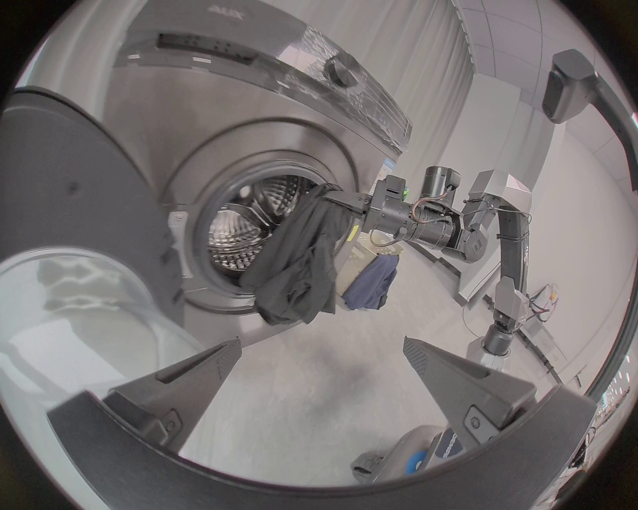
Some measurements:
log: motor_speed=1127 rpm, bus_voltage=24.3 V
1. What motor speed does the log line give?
The log line gives a motor speed of 1127 rpm.
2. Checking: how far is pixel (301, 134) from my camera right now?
about 237 millimeters
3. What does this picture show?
It shows a robot arm holding a dark piece of clothing at the opening of a front-loading washing machine.
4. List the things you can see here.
A washing machine, a robot arm, a dark garment, dark blue fabric, curtains and two gripper jaws.
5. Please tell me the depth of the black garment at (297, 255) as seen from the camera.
about 292 millimeters
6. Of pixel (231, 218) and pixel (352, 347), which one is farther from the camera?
pixel (352, 347)
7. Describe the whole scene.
A front-loading washing machine stands with its round door open, and a robot arm on the right holds a dark garment at the drum opening. More fabric, including a dark blue piece, is visible behind the arm. The room has a pale floor, light walls and curtains, and two gripper jaws show at the bottom of the view.
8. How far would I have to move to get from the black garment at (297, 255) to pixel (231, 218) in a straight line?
about 399 millimeters
